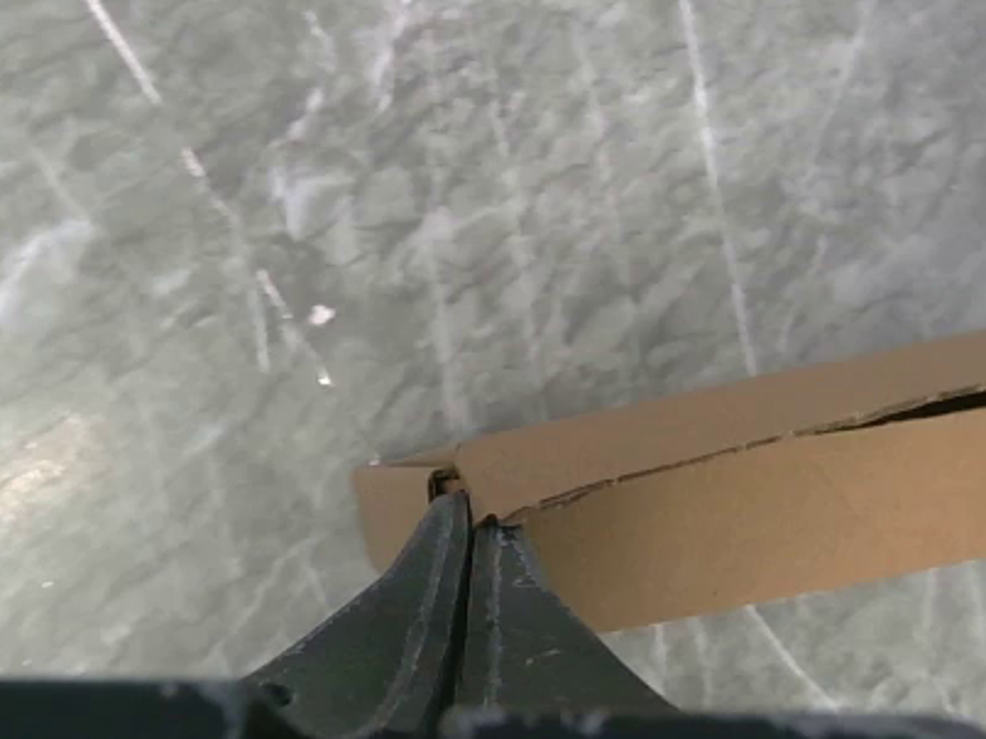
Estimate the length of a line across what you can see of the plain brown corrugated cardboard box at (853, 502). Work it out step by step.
Physical span ≈ 4.1 cm
Edge pixels: (826, 366), (868, 577)
Span in the image = √((868 - 826)² + (577 - 366)²) = 215 px
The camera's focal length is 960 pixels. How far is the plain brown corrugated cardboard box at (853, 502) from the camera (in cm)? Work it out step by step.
Depth = focal length · physical span / span in the image = 960 · 4.1 / 215 = 18.3 cm
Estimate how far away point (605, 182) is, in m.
0.315
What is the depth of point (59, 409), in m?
0.260
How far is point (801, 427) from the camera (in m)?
0.165
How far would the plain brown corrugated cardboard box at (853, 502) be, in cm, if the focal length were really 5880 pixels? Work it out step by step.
Depth = focal length · physical span / span in the image = 5880 · 4.1 / 215 = 112.1 cm
